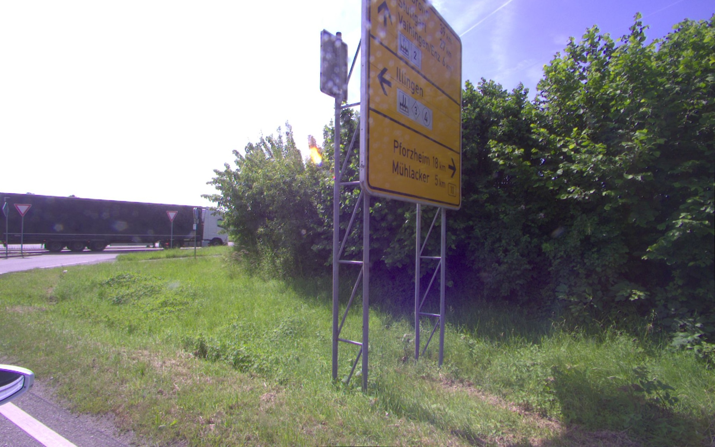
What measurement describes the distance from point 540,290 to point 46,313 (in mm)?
9696

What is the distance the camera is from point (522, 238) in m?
6.97

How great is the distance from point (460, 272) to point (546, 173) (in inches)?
109

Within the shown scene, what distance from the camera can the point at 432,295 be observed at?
8085mm

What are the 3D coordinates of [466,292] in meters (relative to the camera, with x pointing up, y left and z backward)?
(-1.28, -2.33, -7.86)

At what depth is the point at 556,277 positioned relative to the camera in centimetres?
680

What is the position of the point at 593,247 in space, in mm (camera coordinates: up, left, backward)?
(-289, -4194, -6500)

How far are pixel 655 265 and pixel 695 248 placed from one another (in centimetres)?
160

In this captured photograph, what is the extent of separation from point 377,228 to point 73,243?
1160 inches

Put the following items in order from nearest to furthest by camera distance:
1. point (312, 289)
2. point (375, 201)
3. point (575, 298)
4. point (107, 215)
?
point (575, 298) → point (375, 201) → point (312, 289) → point (107, 215)

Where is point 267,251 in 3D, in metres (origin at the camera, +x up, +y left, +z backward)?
(-0.74, 3.25, -13.12)

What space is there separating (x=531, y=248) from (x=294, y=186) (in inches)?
245

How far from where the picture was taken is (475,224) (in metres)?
7.61

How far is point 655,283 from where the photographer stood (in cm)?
650

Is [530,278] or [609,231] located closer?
[609,231]

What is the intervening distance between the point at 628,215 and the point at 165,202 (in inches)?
1328

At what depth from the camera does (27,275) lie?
13106mm

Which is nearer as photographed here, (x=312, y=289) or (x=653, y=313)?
(x=653, y=313)

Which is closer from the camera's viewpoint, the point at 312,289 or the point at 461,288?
the point at 461,288

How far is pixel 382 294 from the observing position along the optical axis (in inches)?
337

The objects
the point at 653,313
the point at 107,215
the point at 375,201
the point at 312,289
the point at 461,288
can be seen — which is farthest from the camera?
the point at 107,215

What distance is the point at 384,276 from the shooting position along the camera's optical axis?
943 centimetres

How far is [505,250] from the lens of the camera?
706cm
